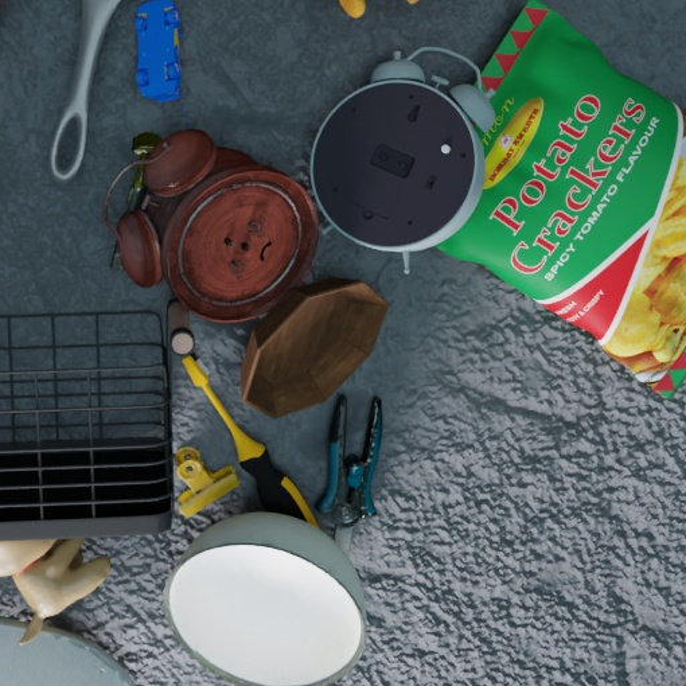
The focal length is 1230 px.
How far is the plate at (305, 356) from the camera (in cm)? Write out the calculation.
Edge pixels: (365, 283), (249, 406)
Actual size across the view ≈ 12.6 cm
Size in pixels = √((365 - 249)² + (406 - 283)²) = 169 px
Distance from the camera = focal length · actual size / size in pixels = 1230 · 12.6 / 169 = 91.7 cm
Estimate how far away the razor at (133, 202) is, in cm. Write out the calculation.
Edge pixels: (150, 130), (110, 266)
Actual size across the view ≈ 10.6 cm
Size in pixels = √((150 - 110)² + (266 - 130)²) = 142 px
Distance from the camera = focal length · actual size / size in pixels = 1230 · 10.6 / 142 = 91.8 cm
